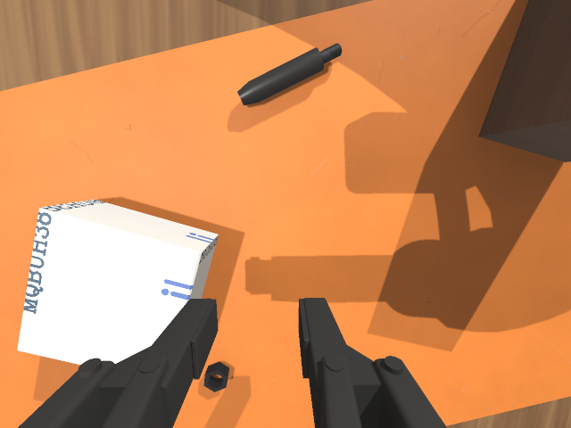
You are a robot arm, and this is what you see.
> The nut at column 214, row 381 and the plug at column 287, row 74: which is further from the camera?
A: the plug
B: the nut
B
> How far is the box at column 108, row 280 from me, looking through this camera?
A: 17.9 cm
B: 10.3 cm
B
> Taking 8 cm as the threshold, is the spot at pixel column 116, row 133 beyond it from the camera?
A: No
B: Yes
B
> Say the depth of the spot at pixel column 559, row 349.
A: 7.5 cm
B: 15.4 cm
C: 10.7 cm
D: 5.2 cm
B
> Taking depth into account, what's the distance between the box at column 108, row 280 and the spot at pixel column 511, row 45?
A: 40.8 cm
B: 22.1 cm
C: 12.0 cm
B
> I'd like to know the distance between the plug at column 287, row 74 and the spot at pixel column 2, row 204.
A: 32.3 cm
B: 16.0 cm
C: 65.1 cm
B
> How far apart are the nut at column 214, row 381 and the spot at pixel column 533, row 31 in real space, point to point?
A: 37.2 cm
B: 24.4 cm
B
